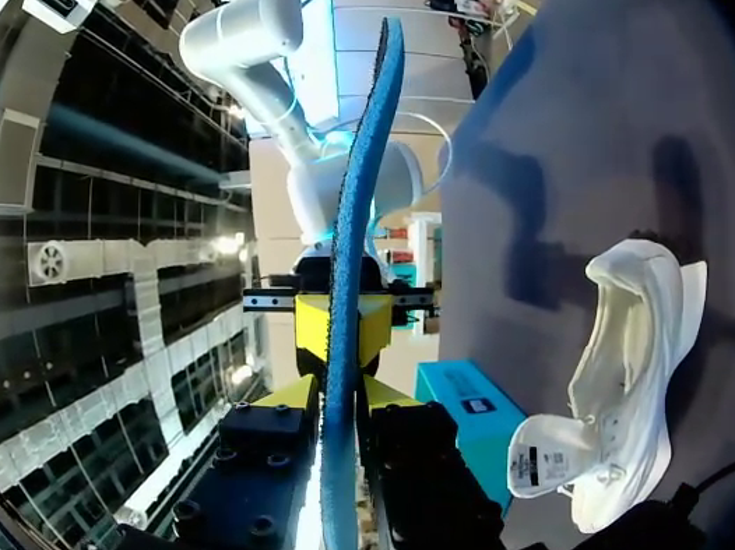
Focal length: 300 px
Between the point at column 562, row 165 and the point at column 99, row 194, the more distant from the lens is the point at column 99, row 194.
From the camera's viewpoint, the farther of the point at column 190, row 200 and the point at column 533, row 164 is the point at column 190, row 200.
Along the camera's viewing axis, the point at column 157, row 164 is 4.01 m out.
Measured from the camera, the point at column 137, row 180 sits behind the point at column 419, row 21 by 1.79 m.
